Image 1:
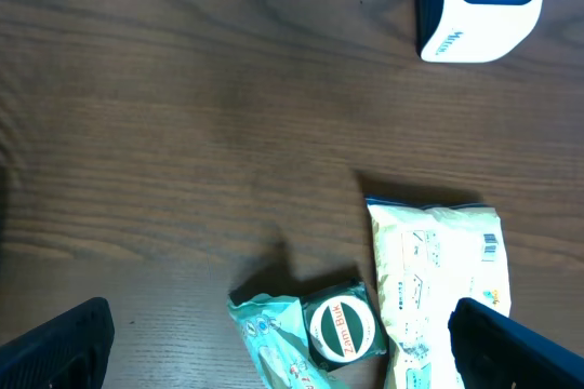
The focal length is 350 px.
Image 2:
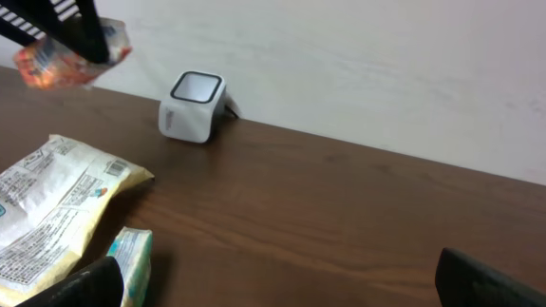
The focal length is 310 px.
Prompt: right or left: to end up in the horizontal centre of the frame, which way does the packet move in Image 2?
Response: Right.

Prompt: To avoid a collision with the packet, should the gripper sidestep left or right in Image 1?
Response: Left.

